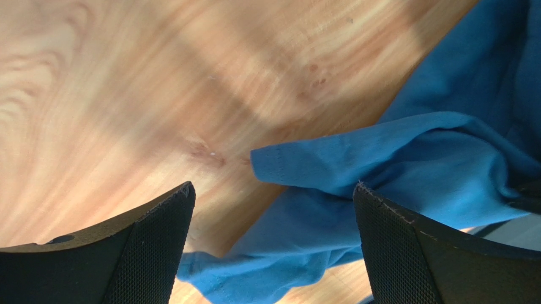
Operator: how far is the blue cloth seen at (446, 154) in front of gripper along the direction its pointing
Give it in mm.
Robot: 28 mm
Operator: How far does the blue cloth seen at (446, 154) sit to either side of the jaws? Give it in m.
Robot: right 0.107 m
